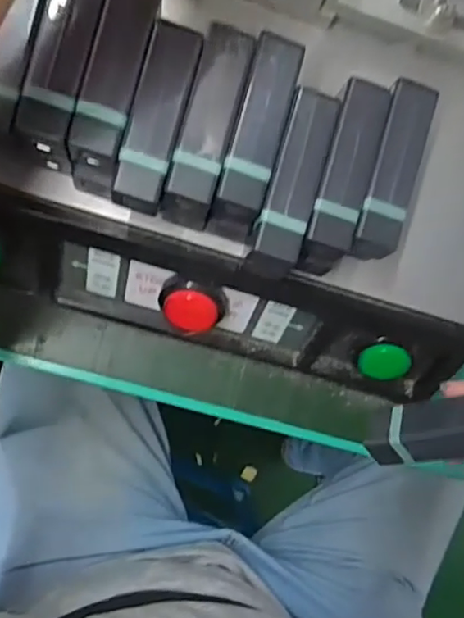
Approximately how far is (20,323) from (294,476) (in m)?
0.808

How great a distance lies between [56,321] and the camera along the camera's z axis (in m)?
0.413

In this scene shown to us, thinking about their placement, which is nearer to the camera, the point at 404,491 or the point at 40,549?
the point at 40,549

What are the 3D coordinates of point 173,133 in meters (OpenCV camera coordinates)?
(-0.030, -0.086, 0.311)

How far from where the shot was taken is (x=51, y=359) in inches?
16.31

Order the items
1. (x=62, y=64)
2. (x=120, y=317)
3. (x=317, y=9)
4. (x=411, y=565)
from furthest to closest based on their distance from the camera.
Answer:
1. (x=411, y=565)
2. (x=120, y=317)
3. (x=317, y=9)
4. (x=62, y=64)

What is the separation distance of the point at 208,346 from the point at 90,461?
0.622 ft

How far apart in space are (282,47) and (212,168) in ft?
0.239

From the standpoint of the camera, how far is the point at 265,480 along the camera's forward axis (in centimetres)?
110.5

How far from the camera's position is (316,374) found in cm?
43.8

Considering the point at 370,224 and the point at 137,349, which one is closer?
the point at 370,224

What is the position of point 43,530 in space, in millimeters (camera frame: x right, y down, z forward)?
(-172, 202, 496)

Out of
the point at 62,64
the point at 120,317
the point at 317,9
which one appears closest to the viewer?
the point at 62,64

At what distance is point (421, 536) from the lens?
0.562 m

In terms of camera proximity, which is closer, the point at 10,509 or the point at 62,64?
the point at 62,64

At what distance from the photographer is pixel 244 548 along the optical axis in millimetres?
529

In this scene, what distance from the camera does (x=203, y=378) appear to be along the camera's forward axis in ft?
1.403

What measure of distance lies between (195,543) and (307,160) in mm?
369

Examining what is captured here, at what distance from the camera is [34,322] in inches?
16.18

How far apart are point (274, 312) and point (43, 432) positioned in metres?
0.254

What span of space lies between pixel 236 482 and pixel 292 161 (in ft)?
2.907

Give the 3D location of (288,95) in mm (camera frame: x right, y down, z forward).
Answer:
(29, -107, 322)

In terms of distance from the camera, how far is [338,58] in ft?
1.286
